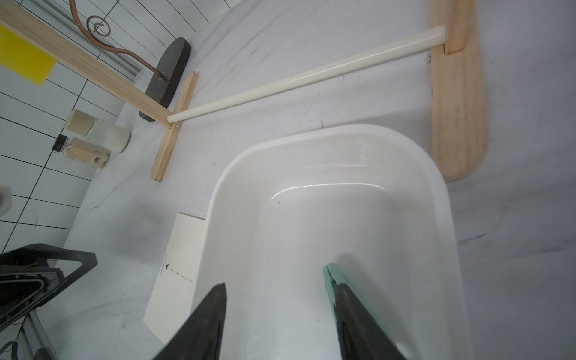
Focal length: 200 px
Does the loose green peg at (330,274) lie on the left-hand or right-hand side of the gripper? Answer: Right.
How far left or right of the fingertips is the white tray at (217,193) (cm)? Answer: Left by 5.6 cm.
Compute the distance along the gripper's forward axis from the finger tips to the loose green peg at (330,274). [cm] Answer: 4.2 cm.
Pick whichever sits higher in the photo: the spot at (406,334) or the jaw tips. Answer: The jaw tips.
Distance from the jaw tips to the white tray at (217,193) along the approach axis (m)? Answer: 0.091 m.
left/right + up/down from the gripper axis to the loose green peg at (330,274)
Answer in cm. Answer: Right by 3.6 cm; down by 3.7 cm.
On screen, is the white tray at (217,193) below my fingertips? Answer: No.
